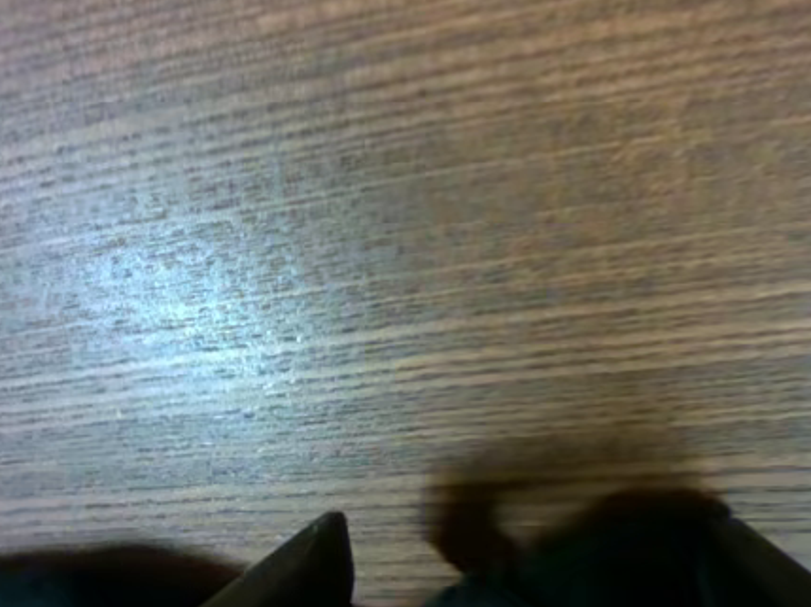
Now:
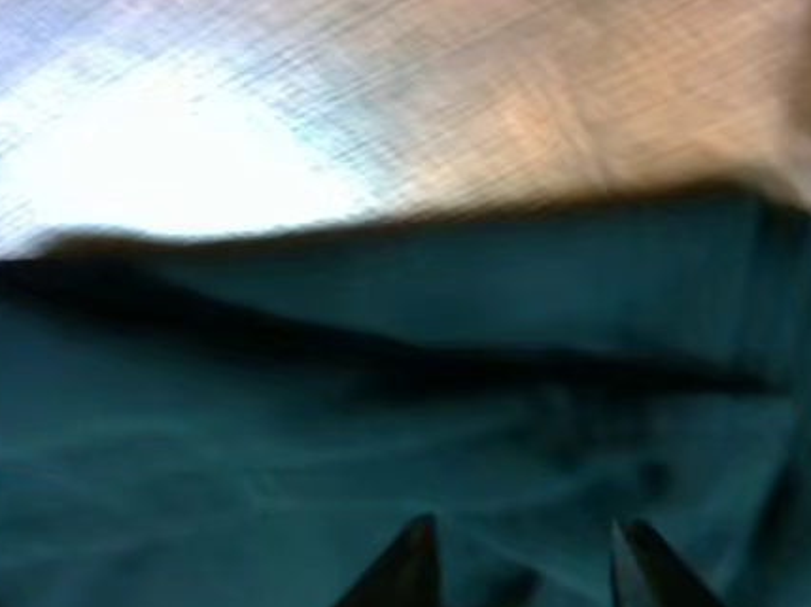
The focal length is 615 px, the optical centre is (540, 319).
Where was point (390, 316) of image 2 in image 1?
out of view
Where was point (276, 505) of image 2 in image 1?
out of view
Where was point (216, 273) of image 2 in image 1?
out of view
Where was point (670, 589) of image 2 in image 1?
on the gripper
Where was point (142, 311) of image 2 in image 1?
out of view
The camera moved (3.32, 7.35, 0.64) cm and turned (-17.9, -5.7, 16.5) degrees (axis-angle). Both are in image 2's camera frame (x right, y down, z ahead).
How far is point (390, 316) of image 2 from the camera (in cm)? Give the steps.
Match in image 1: out of view, so can't triangulate
Estimated depth ≈ 14.3 cm
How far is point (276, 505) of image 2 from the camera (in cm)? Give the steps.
Match in image 1: out of view, so can't triangulate
Estimated depth ≈ 17.4 cm
